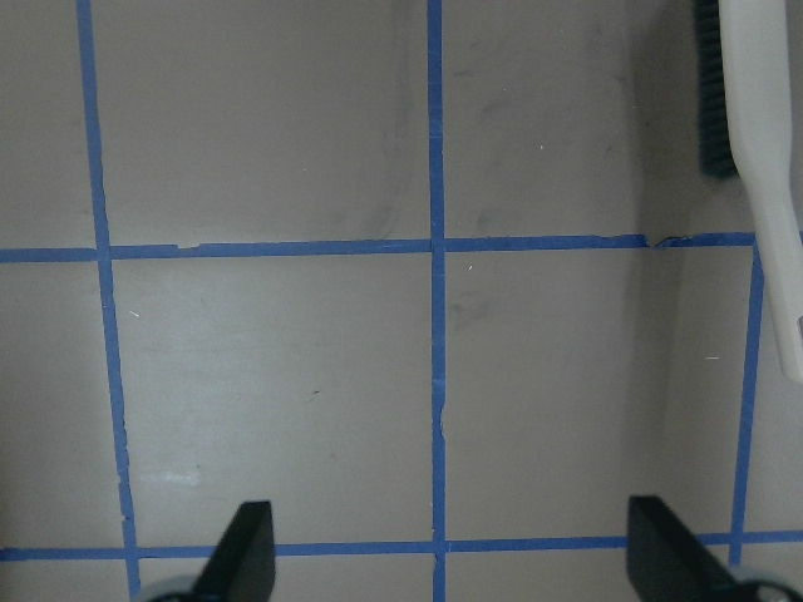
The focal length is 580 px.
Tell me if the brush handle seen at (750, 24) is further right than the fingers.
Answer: Yes.
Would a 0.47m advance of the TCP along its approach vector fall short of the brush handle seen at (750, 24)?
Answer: No.
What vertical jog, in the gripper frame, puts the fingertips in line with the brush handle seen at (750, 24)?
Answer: Up: 0.210m.
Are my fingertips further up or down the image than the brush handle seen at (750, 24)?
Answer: Down.
